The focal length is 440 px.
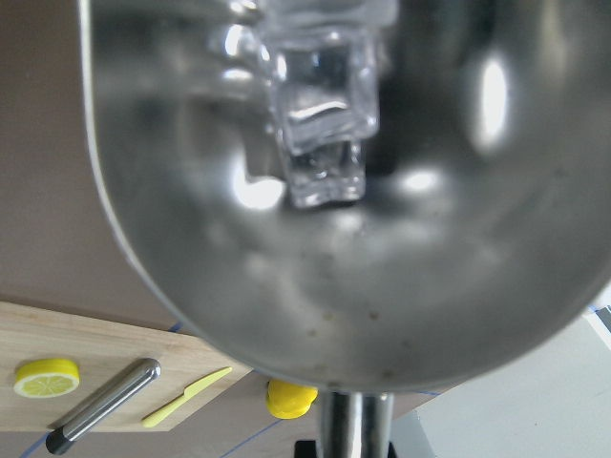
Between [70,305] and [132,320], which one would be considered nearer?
[70,305]

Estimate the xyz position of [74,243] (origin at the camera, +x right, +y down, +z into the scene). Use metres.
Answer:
(-0.191, 0.013, 0.363)

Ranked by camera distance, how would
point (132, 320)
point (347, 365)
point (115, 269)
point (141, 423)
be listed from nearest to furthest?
point (347, 365), point (115, 269), point (132, 320), point (141, 423)

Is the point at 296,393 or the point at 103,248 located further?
the point at 296,393

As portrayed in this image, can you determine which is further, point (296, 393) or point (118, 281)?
point (296, 393)

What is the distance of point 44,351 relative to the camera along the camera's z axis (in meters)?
0.44

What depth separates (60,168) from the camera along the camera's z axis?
12.03 inches

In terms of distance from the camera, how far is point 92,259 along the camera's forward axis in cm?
38.2

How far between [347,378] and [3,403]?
0.53 m

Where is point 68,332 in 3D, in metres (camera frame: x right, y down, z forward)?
(-0.229, 0.101, 0.424)

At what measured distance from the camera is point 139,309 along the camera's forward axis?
45.8 cm

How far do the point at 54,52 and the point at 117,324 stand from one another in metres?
0.30

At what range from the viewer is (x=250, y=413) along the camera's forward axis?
79.4cm

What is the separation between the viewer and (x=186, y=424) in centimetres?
74.2

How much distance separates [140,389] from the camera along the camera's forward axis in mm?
507

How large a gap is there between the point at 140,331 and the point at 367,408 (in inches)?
16.49

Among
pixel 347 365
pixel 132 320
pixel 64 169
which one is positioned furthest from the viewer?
pixel 132 320

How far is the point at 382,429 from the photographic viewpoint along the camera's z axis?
11.1 centimetres

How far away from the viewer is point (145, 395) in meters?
0.58

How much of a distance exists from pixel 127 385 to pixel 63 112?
0.34 metres

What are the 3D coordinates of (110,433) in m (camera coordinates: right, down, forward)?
(-0.303, 0.318, 0.679)

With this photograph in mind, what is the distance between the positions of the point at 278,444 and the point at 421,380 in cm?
96.9

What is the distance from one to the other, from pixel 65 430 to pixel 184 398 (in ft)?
0.48
